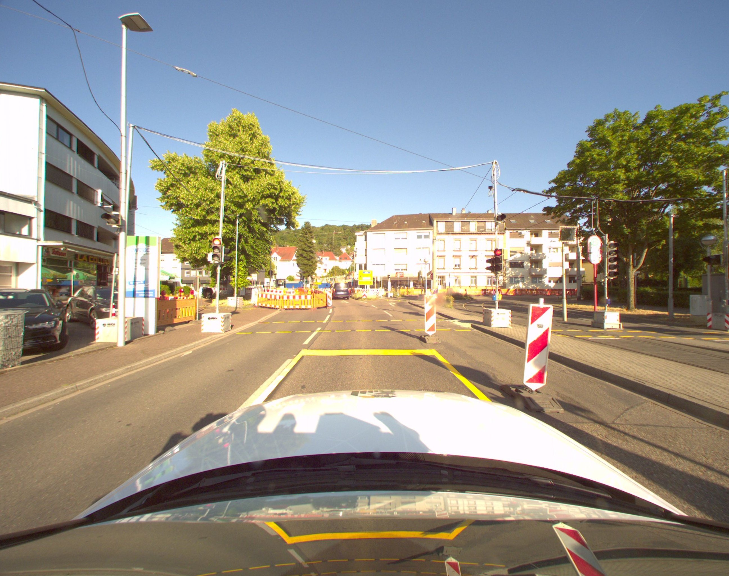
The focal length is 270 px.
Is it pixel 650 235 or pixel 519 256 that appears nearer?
pixel 650 235

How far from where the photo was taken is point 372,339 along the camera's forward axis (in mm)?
7641

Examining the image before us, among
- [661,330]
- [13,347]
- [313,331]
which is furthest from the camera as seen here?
[661,330]

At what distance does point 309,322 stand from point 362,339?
4782mm

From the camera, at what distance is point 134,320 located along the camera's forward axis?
25.4ft

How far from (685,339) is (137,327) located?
16.0m

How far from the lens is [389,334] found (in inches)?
337

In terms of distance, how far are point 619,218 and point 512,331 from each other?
43.6ft

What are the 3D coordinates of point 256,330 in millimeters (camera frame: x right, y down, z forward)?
(-4154, 1585, 10011)

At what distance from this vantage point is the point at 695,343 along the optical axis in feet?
23.6

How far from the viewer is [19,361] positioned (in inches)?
196

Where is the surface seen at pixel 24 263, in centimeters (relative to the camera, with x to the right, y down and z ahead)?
(-1831, -122, 1449)

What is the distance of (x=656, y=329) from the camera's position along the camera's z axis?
10.5m

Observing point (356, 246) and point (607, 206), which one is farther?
point (356, 246)

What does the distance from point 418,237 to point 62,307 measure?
53449 millimetres

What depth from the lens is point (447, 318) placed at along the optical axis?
42.3 feet

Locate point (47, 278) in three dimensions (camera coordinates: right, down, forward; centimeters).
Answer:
(-1848, -42, 1562)

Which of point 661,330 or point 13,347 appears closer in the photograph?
point 13,347

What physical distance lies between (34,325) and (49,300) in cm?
217

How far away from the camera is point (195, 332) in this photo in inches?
372

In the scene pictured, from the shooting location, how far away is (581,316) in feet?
48.1

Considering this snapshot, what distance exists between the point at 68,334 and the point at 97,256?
16493mm

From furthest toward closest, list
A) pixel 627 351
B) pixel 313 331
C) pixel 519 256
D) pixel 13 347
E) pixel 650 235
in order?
pixel 519 256, pixel 650 235, pixel 313 331, pixel 627 351, pixel 13 347
